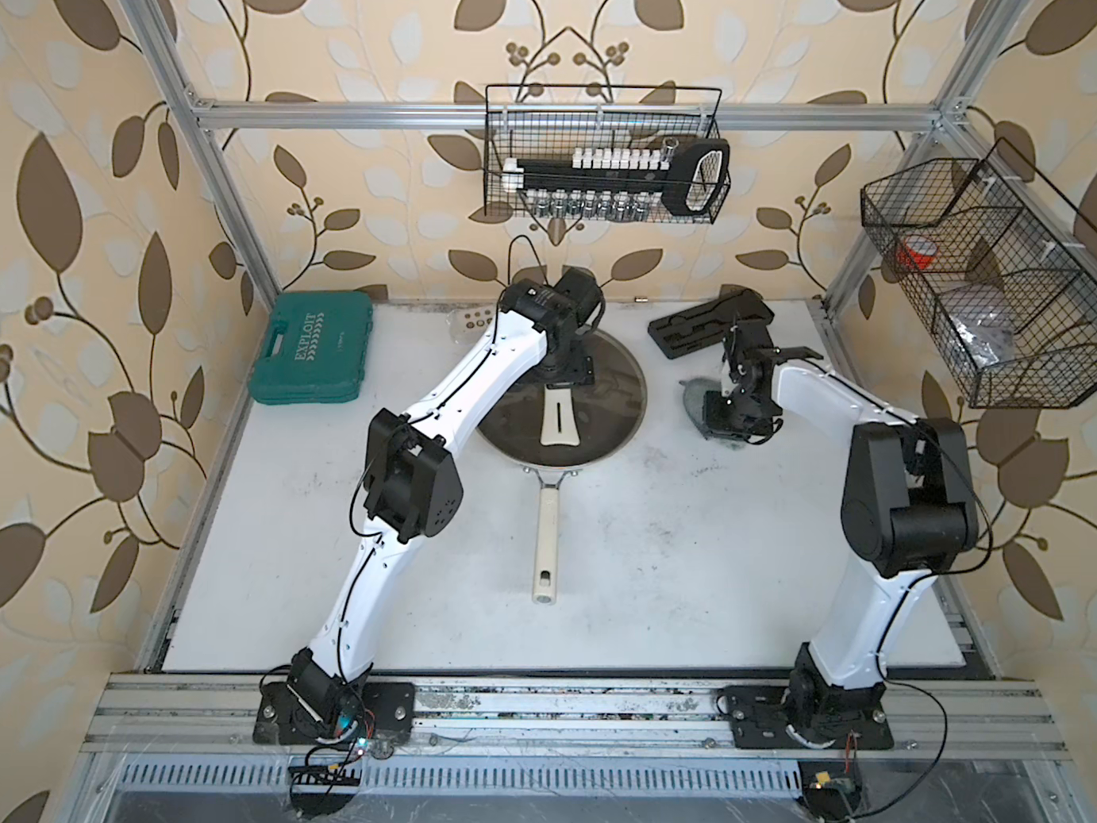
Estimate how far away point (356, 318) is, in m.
1.167
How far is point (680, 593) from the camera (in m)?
0.857
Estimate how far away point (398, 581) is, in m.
0.652
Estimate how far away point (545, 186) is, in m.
0.870
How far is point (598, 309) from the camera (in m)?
0.780
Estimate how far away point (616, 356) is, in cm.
104.2
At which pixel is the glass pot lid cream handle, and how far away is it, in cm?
(550, 426), 87.0 cm
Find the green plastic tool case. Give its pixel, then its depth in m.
(319, 344), 1.092 m
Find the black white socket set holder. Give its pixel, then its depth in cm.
(595, 184), 87.2 cm
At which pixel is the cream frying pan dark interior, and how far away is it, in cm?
(548, 468), 91.0 cm
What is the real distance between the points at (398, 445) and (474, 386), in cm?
10.2
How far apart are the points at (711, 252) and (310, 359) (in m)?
0.803
